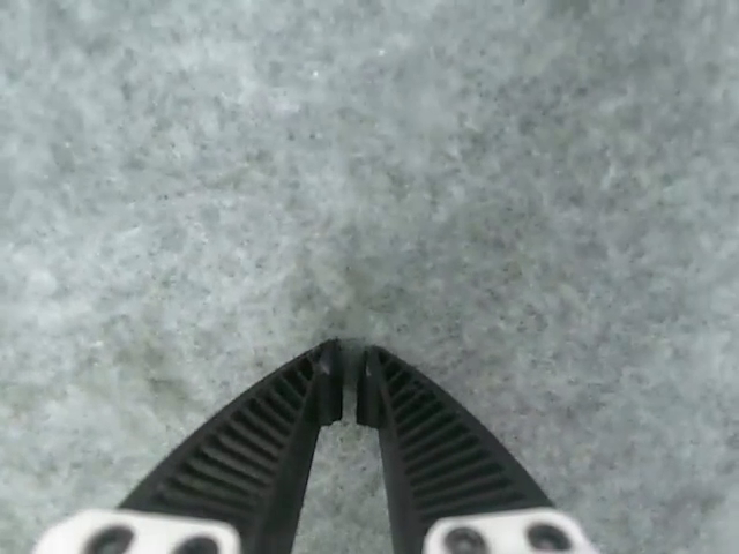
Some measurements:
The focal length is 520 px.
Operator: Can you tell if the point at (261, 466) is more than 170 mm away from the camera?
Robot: no
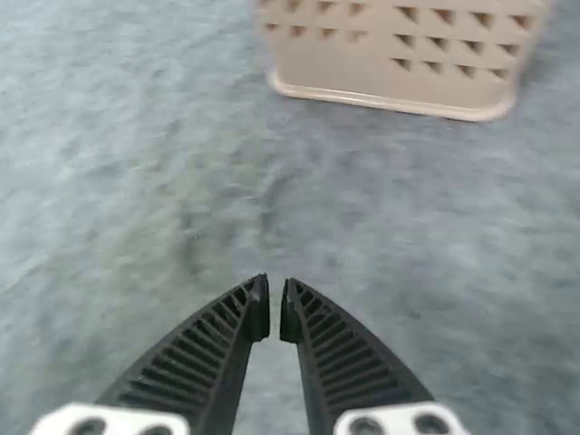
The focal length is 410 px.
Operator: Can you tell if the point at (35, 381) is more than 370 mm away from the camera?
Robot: no
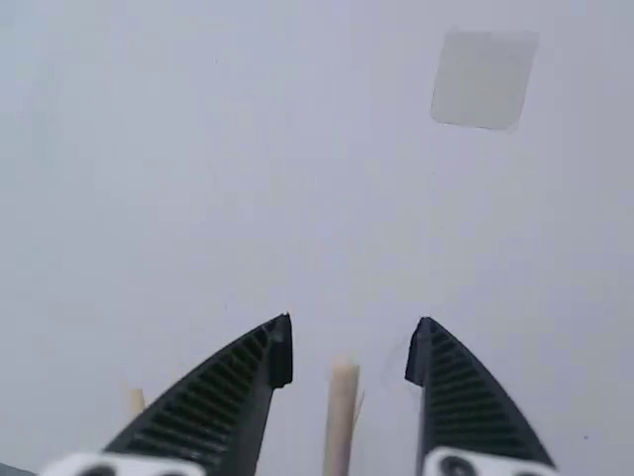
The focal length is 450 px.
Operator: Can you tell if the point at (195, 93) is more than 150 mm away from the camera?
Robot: yes
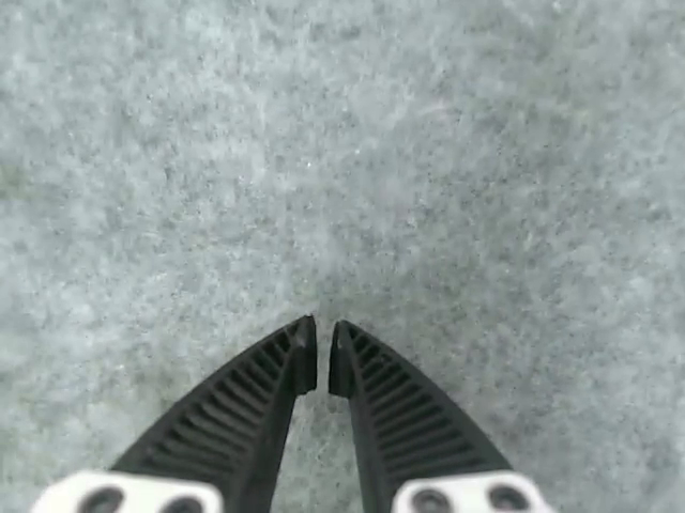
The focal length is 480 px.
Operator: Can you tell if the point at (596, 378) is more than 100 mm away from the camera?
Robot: yes
